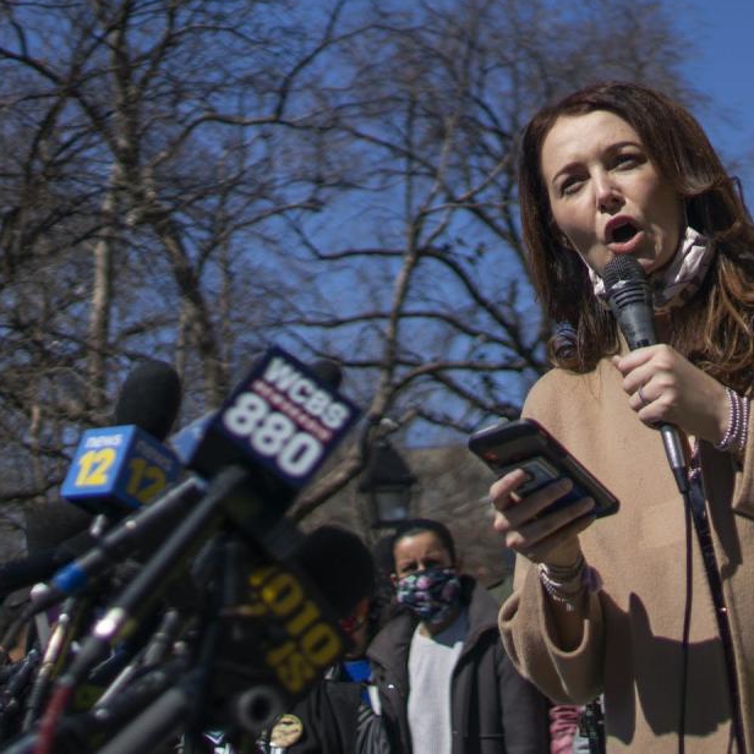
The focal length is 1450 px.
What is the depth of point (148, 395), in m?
2.219
